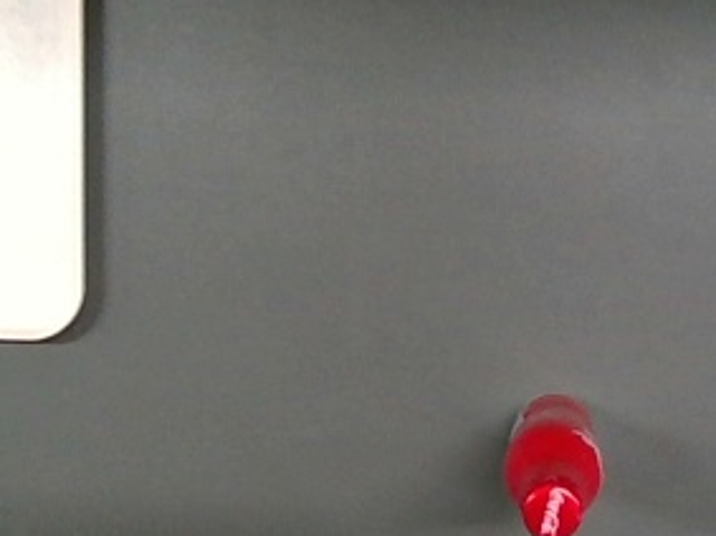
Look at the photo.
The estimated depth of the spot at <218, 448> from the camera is 0.648 m.
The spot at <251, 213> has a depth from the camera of 0.640 m.
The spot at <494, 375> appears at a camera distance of 0.614 m.
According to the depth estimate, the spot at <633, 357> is 0.598 m from the camera.
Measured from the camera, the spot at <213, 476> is 0.650 m away.
